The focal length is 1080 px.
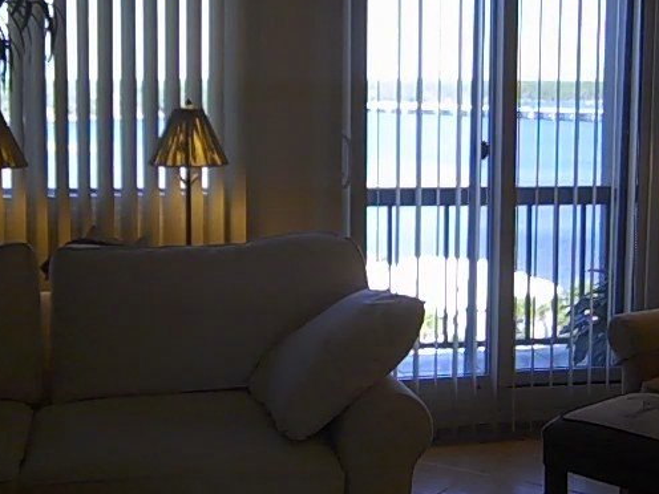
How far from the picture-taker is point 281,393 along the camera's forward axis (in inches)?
119

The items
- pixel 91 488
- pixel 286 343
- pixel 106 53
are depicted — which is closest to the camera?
pixel 91 488

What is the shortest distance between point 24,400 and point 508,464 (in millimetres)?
1819

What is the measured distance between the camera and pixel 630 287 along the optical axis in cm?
458

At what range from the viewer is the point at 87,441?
292 centimetres

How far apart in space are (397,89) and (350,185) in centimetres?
42

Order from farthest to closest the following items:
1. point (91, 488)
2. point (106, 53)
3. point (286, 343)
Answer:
point (106, 53)
point (286, 343)
point (91, 488)

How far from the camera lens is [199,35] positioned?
161 inches

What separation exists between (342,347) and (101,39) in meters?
1.76

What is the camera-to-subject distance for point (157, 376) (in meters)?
3.33

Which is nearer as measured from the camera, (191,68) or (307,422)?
(307,422)

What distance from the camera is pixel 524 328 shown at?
4506mm

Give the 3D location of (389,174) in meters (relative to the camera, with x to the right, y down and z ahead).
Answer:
(0.24, -0.29, 4.29)

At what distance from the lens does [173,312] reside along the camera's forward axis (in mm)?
3381

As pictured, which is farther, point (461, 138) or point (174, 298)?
point (461, 138)

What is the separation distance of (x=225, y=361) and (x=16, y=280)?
2.32ft

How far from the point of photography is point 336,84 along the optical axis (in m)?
4.27

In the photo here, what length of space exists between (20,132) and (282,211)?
3.45 ft

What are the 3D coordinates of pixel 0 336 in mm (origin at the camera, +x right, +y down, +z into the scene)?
(-1014, 277, 3318)

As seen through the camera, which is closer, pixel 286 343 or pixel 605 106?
pixel 286 343

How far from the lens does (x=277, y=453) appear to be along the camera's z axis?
286 cm

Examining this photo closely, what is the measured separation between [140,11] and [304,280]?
133 centimetres

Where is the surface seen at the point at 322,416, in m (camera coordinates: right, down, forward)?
(-0.02, 0.45, 2.90)
